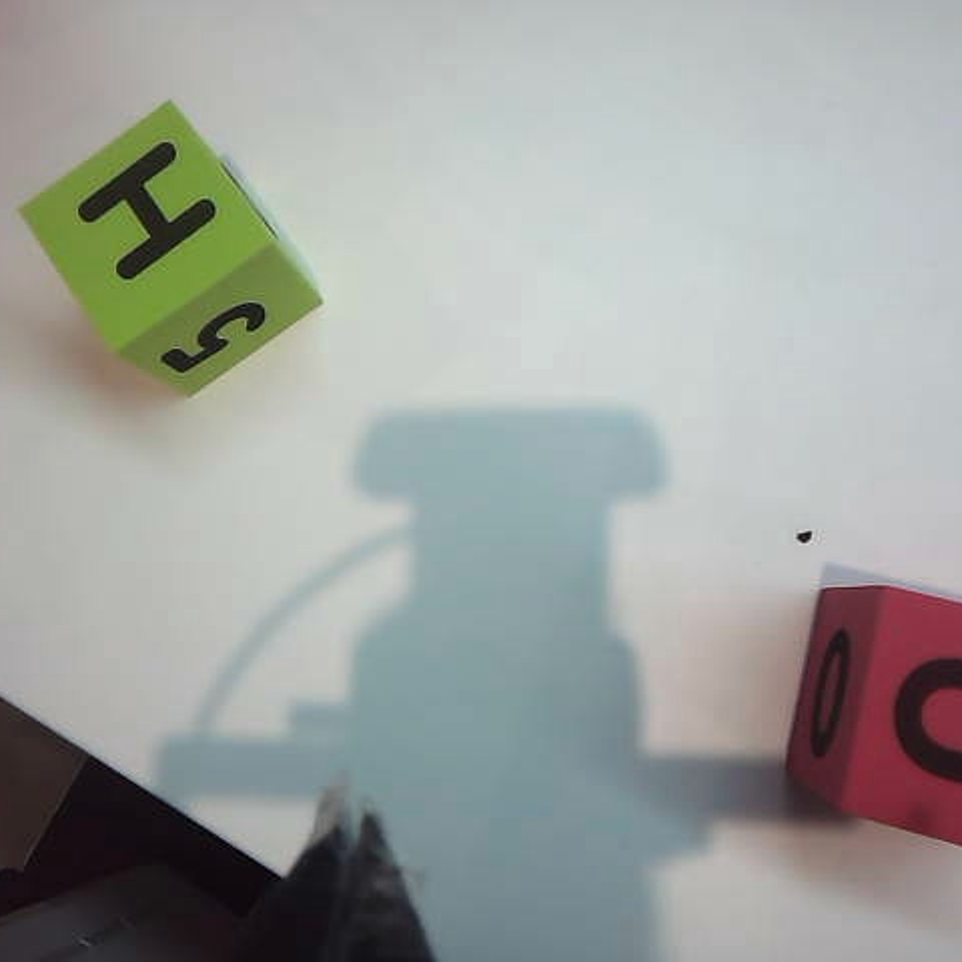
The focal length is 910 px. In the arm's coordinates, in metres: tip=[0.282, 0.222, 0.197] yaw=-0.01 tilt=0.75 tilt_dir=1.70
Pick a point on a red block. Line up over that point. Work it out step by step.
Red block: pixel (930, 712)
Going straight down, the gripper lands at: (487, 723)
Error right in the image ≈ 0.100 m
Error up in the image ≈ 0.008 m
Image right, in the arm's axes = (cos(yaw), sin(yaw)) = (cos(-0.01), sin(-0.01)) = (1.000, -0.010)
Image up, in the arm's axes = (-sin(yaw), cos(yaw)) = (0.010, 1.000)
Move = error right × image right + error up × image up = 0.100 × (1.000, -0.010) + 0.008 × (0.010, 1.000) = (0.100, 0.007) m
New position = tip + move = (0.282, 0.222) + (0.100, 0.007) = (0.382, 0.229) m
Length of the move = √(0.100² + 0.007²) = 0.100 m
Lined up before moving (within 0.02 m)? 0.100 ≥ 0.02, so no
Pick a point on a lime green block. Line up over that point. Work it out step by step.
Lime green block: pixel (165, 251)
Going straight down, the gripper lands at: (487, 723)
Error right in the image ≈ -0.079 m
Error up in the image ≈ 0.120 m
Image right, in the arm's axes = (cos(yaw), sin(yaw)) = (cos(-0.01), sin(-0.01)) = (1.000, -0.010)
Image up, in the arm's axes = (-sin(yaw), cos(yaw)) = (0.010, 1.000)
Move = error right × image right + error up × image up = -0.079 × (1.000, -0.010) + 0.120 × (0.010, 1.000) = (-0.078, 0.121) m
New position = tip + move = (0.282, 0.222) + (-0.078, 0.121) = (0.204, 0.343) m
Length of the move = √((-0.078)² + 0.121²) = 0.144 m
Lined up before moving (within 0.02 m)? 0.144 ≥ 0.02, so no
